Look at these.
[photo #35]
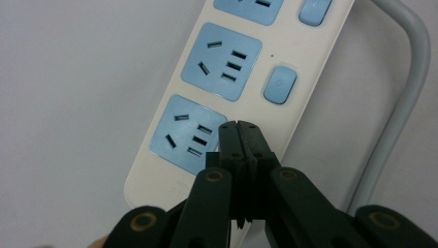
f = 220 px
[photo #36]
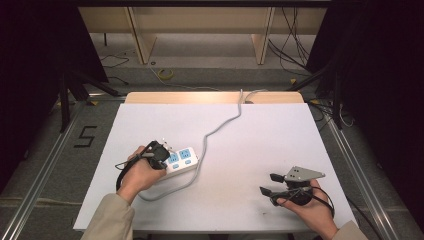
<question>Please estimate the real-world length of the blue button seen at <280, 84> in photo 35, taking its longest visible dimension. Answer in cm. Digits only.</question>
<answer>1.8</answer>
